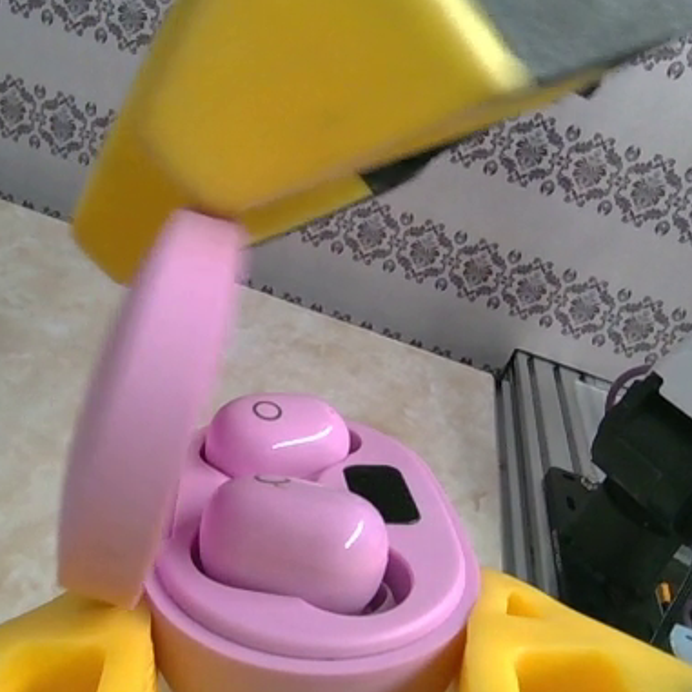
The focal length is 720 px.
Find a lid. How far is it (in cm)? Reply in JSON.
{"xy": [155, 376], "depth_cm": 6.4}
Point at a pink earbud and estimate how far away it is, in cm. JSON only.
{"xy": [280, 534], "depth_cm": 7.4}
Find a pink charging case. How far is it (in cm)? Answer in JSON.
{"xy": [296, 680], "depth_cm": 6.8}
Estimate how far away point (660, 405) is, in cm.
43.3
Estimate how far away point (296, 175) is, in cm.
8.0
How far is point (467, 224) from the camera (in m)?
0.73
